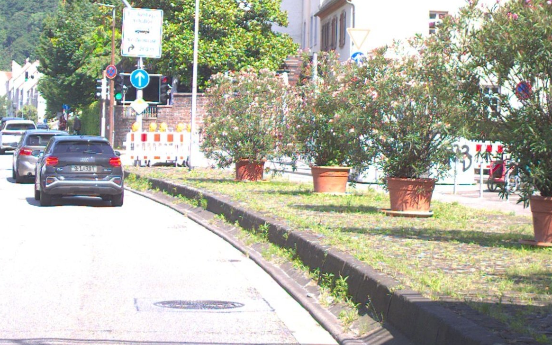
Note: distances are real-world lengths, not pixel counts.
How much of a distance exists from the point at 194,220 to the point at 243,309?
48.4 ft

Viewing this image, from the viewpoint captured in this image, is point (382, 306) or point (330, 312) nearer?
point (382, 306)

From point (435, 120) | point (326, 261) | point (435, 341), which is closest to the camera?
point (435, 341)

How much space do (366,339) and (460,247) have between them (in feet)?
19.1

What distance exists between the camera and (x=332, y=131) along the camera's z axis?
31.5 m

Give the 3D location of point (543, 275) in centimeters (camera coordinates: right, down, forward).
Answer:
(237, 90, 1450)

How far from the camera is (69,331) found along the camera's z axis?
13232mm

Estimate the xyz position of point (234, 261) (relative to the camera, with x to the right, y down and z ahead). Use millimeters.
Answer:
(-522, 1119, 20560)

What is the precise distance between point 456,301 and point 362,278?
318 cm

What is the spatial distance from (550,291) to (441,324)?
7.71 feet

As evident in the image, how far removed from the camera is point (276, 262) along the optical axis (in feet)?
65.6

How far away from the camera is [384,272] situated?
14.5 meters

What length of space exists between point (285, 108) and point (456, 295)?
25825 mm

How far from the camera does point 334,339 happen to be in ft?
42.2

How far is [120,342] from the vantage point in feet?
41.1

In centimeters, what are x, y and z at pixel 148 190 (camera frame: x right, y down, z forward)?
(-324, 45, 4129)

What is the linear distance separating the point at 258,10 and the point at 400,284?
59793 millimetres

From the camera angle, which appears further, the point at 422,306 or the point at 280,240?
the point at 280,240

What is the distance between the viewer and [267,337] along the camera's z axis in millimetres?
12996

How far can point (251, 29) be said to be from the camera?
72677mm

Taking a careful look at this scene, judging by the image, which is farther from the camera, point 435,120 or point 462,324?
point 435,120

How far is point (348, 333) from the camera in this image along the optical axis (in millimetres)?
12903

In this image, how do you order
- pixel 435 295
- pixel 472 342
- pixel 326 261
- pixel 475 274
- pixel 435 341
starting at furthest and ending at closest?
pixel 326 261
pixel 475 274
pixel 435 295
pixel 435 341
pixel 472 342
